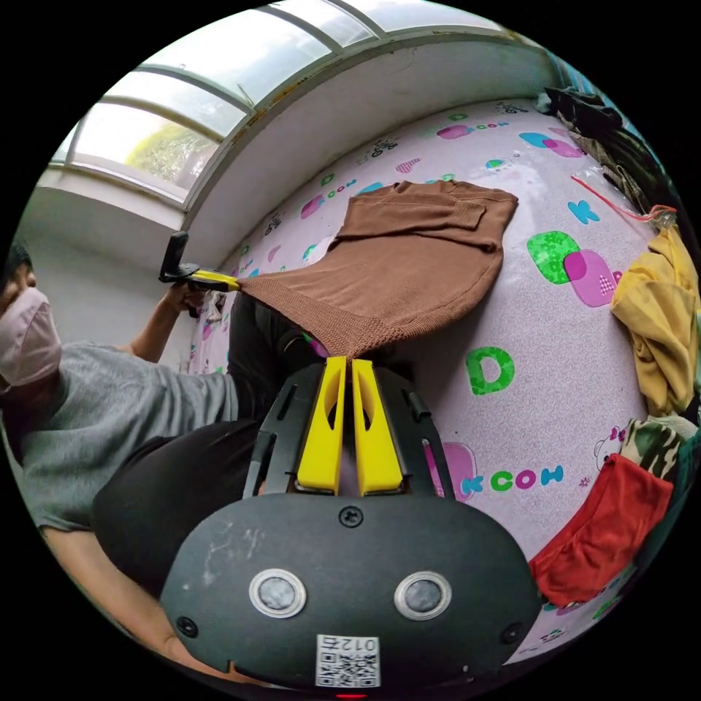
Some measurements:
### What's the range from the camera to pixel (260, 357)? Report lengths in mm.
roughly 507 mm

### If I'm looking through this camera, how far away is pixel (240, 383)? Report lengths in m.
roughly 0.426 m

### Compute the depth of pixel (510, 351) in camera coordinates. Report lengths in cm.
roughly 29.1 cm

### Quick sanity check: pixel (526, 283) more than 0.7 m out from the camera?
no

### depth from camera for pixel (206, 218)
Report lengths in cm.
roughly 88.5 cm

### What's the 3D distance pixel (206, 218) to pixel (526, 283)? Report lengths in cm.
roughly 153.1 cm

